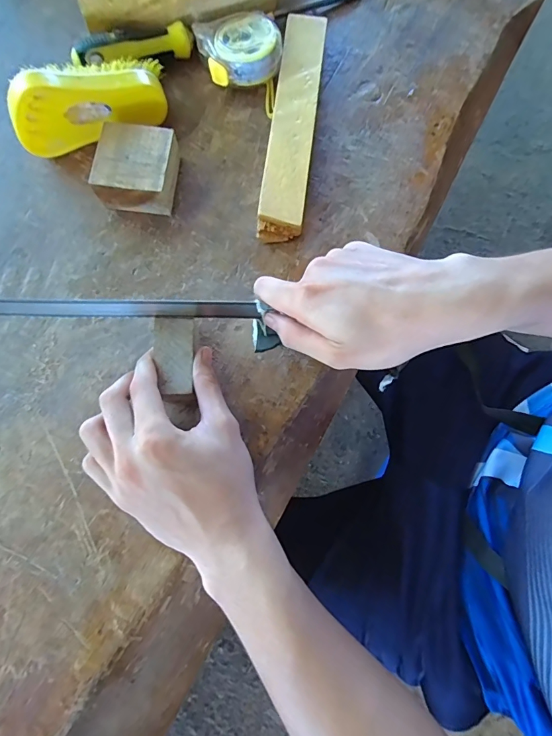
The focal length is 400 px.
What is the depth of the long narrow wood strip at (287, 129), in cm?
36.1
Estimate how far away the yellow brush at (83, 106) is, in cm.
34.2
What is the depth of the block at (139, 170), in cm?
34.2
